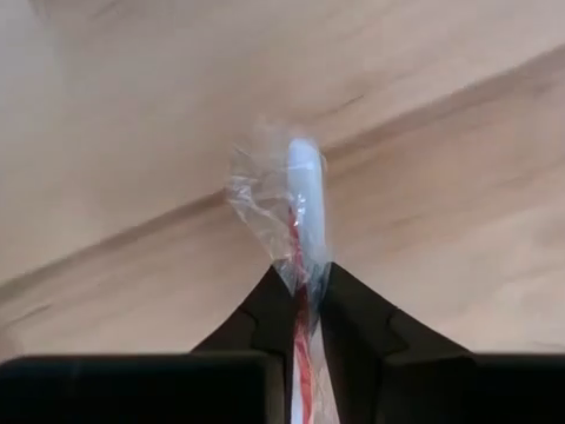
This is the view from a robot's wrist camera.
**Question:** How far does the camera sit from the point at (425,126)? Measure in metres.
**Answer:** ~0.12 metres

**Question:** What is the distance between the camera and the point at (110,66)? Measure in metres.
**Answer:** ~0.10 metres

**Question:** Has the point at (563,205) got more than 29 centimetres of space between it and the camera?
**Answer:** no

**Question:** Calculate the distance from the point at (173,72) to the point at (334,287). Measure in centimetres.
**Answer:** ~7 centimetres

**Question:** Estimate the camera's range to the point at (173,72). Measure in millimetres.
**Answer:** ~107 millimetres

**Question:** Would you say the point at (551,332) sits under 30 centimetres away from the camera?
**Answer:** yes

